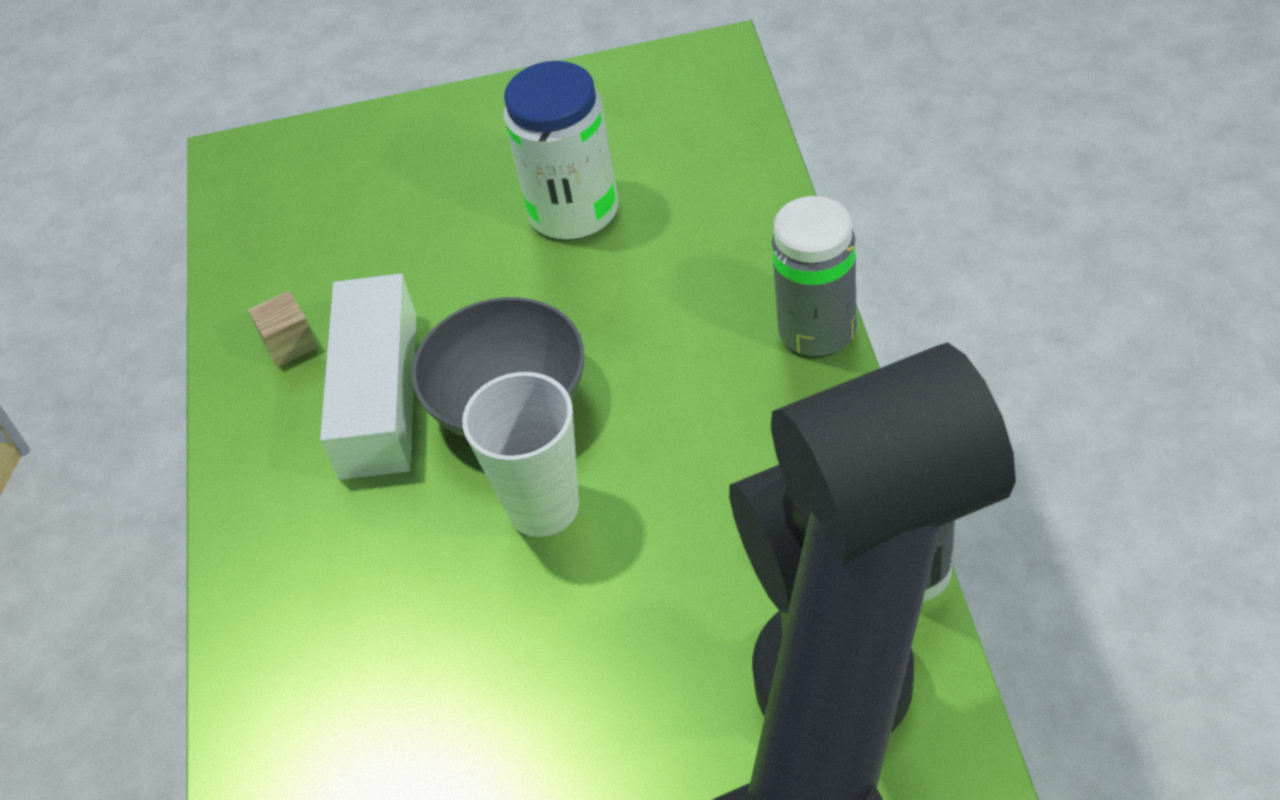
- camera range to pixel (229, 753): 1.09 m
- pixel (595, 452) ↔ the cube @ (283, 328) distance: 0.28 m
- the bowl @ (493, 353) distance to camera: 1.28 m
